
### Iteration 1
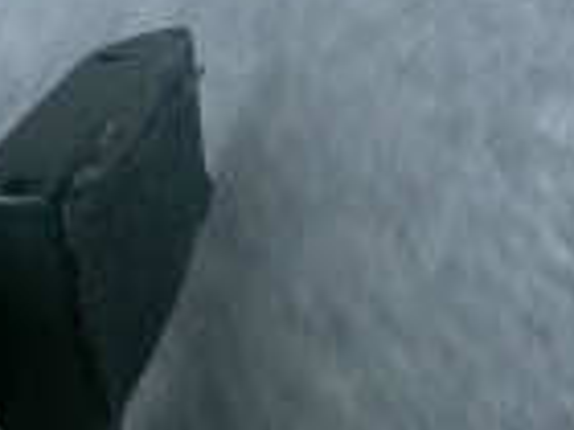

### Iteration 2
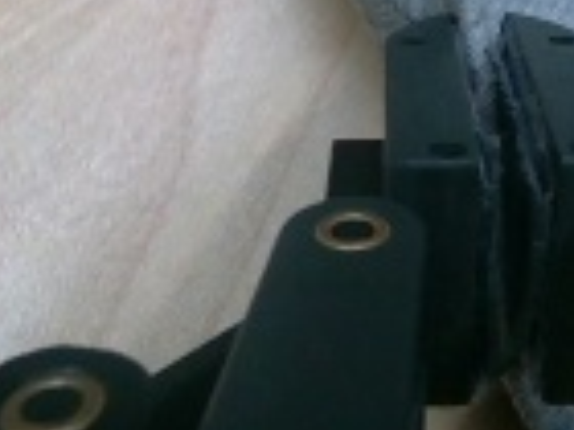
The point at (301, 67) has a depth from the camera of 12 centimetres.
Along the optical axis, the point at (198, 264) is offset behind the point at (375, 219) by 4 centimetres.
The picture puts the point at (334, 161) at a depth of 9 centimetres.
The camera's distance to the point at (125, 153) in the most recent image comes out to 12 centimetres.
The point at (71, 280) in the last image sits 11 centimetres from the camera.
